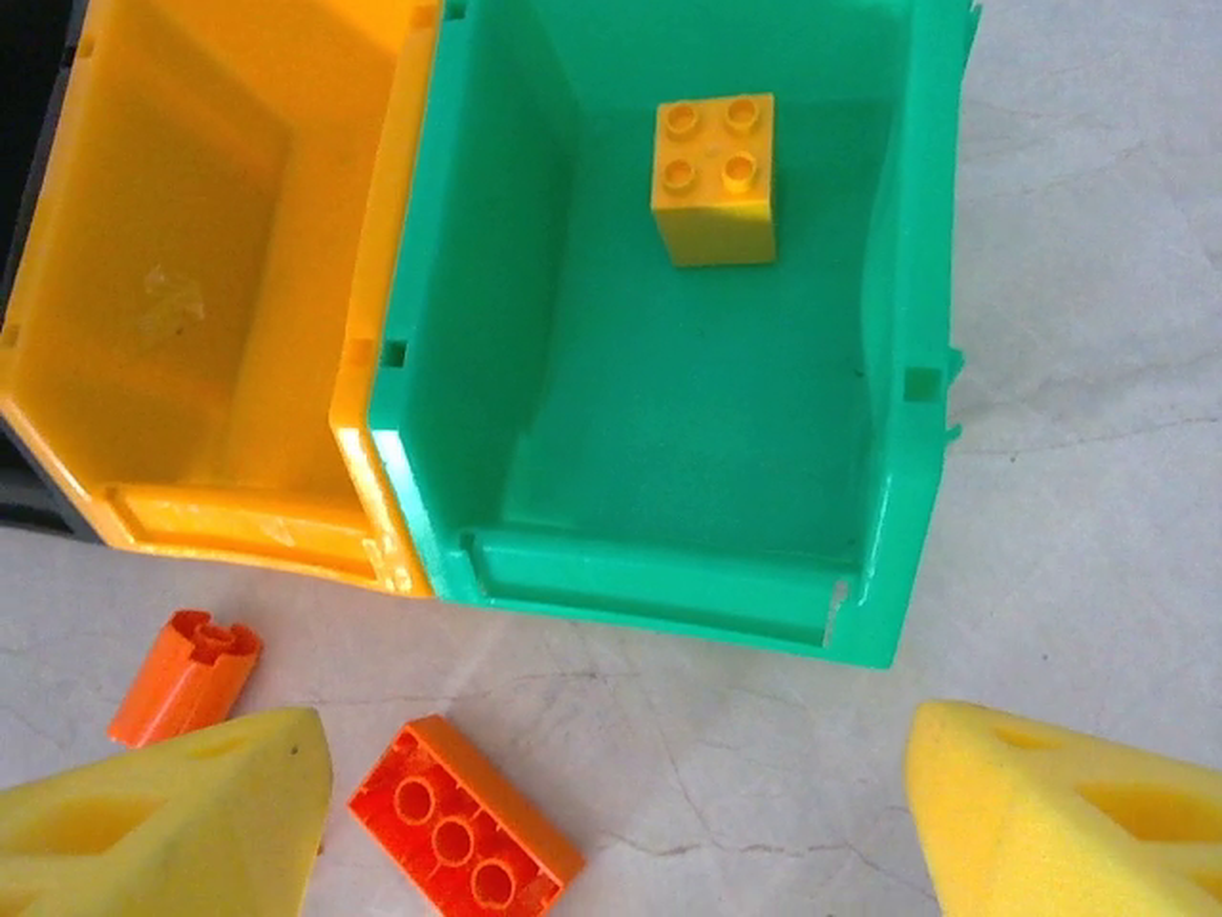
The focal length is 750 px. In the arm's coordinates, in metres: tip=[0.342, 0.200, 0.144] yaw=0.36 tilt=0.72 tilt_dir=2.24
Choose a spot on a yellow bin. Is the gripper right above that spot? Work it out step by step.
Yellow bin: pixel (193, 323)
Spot straight below the gripper: (731, 679)
Offset right in the image ≈ -0.172 m
Offset up in the image ≈ 0.117 m
Image right, in the arm's axes = (cos(yaw), sin(yaw)) = (cos(0.36), sin(0.36)) = (0.936, 0.352)
Image up, in the arm's axes = (-sin(yaw), cos(yaw)) = (-0.352, 0.936)
Move = offset right × image right + offset up × image up = -0.172 × (0.936, 0.352) + 0.117 × (-0.352, 0.936) = (-0.202, 0.049) m
Target = tip + move = (0.342, 0.200) + (-0.202, 0.049) = (0.140, 0.249) m
Length of the move = √((-0.202)² + 0.049²) = 0.208 m
Lined up (within 0.02 m)? 0.208 ≥ 0.02, so no
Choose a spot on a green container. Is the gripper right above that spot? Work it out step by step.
Green container: pixel (625, 438)
Spot straight below the gripper: (731, 679)
Offset right in the image ≈ -0.029 m
Offset up in the image ≈ 0.072 m
Image right, in the arm's axes = (cos(yaw), sin(yaw)) = (cos(0.36), sin(0.36)) = (0.936, 0.352)
Image up, in the arm's axes = (-sin(yaw), cos(yaw)) = (-0.352, 0.936)
Move = offset right × image right + offset up × image up = -0.029 × (0.936, 0.352) + 0.072 × (-0.352, 0.936) = (-0.052, 0.057) m
Target = tip + move = (0.342, 0.200) + (-0.052, 0.057) = (0.290, 0.257) m
Length of the move = √((-0.052)² + 0.057²) = 0.077 m
Lined up (within 0.02 m)? 0.077 ≥ 0.02, so no
